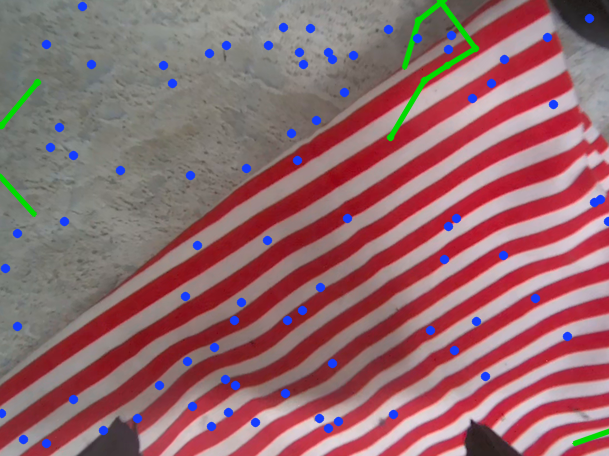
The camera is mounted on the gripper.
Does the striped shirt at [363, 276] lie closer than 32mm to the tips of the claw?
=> No.
